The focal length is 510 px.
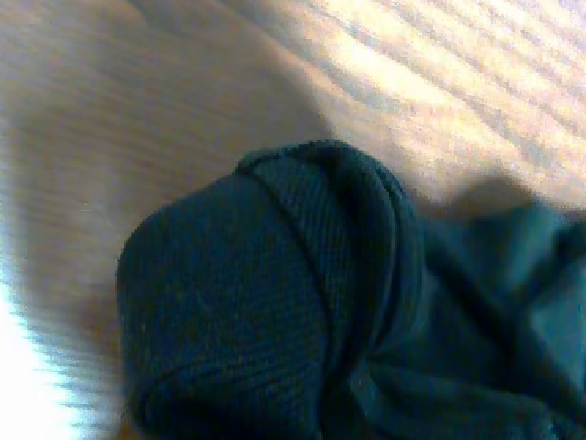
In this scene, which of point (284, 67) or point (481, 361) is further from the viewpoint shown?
point (481, 361)

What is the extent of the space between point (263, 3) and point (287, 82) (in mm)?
27

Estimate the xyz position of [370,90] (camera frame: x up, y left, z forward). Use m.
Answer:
(0.047, -0.028, 0.189)

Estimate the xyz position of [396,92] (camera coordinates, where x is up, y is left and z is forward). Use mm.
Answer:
(48, -38, 193)

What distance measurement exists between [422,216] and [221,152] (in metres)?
0.084

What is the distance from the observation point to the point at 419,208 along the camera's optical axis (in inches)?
7.89

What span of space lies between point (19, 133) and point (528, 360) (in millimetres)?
204

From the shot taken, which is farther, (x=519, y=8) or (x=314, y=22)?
(x=519, y=8)

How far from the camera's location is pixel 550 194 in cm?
22.8

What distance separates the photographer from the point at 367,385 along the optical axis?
8.6 cm

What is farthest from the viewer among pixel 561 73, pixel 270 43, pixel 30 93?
pixel 561 73

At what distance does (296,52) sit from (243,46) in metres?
0.019

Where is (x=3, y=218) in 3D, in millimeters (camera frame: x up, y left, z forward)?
(0, 84, 142)

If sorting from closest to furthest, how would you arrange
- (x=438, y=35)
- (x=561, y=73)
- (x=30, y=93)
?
(x=30, y=93)
(x=438, y=35)
(x=561, y=73)

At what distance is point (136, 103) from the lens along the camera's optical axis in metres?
0.155

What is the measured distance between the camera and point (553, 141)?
0.227 metres

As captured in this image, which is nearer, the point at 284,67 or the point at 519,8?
the point at 284,67

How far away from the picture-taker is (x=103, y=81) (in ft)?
0.495

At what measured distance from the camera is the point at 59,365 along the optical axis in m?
0.151

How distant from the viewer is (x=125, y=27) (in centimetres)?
15.3

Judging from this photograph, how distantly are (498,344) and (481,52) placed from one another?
0.387 feet

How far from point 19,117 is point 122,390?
0.089 m

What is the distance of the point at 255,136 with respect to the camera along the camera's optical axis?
0.564 feet
